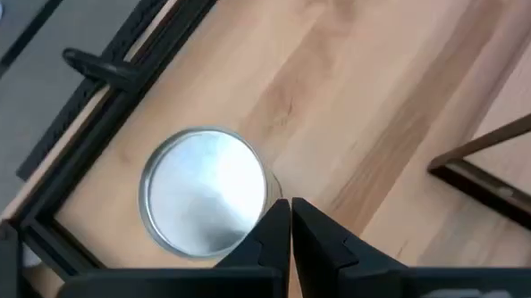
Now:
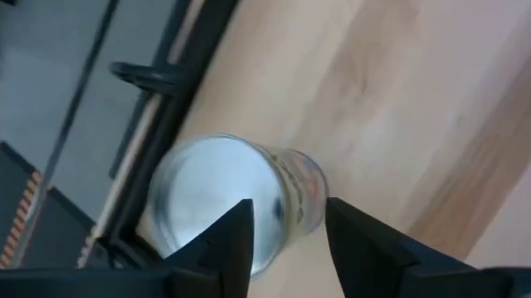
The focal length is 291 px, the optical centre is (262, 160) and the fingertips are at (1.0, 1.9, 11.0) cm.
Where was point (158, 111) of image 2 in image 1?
[107, 100]
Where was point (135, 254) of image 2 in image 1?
[51, 238]
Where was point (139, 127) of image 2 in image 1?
[83, 113]
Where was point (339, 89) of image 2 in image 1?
[270, 110]
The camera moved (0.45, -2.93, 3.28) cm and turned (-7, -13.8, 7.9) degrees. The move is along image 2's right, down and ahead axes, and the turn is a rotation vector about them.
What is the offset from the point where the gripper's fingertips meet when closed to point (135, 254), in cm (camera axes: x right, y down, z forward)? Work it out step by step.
Same point in image 1: (51, 238)
Lens distortion: small
Without the rotation = (51, 238) rotated by (7, 13.8, -7.9) degrees = (155, 213)
Shift in y = 213 - 254 = -41 px
Pixels from centre = 213 - 160 = 53 px
Depth = (focal length × move down - pixels from centre × move ahead) / shift = (291 × (-2.93) - 53 × 3.28) / (-41) = (-852.63 - 173.84) / (-41) = -1026.47 / (-41) = 25.0 cm
Right of the camera = (x - centre x) × depth / focal length = (135 - 262) × 25.0 / 291 = -10.9 cm
Down from the camera = (y - centre y) × depth / focal length = (254 - 160) × 25.0 / 291 = 8.1 cm
From the fingertips = (right, down, depth) - fingertips = (-10.9, 8.1, 25.0) - (1.0, 1.9, 11.0) = (-11.9, 6.2, 14.0) cm
Is that point where the fingertips would close? no
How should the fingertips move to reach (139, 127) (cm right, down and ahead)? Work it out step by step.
Same point in image 1: (83, 113)
Lens distortion: small
Without the rotation = (83, 113) rotated by (7, 13.8, -7.9) degrees = (159, 101)
Shift in y = 101 - 127 = -26 px
Pixels from centre = 101 - 160 = -59 px
Depth = (focal length × move down - pixels from centre × move ahead) / shift = (291 × (-2.93) - (-59) × 3.28) / (-26) = (-852.63 - (-193.52)) / (-26) = -659.11 / (-26) = 25.4 cm
Right of the camera = (x - centre x) × depth / focal length = (139 - 262) × 25.4 / 291 = -10.7 cm
Down from the camera = (y - centre y) × depth / focal length = (127 - 160) × 25.4 / 291 = -2.9 cm
From the fingertips = (right, down, depth) - fingertips = (-10.7, -2.9, 25.4) - (1.0, 1.9, 11.0) = (-11.7, -4.8, 14.4) cm
Is that point where the fingertips would close? no
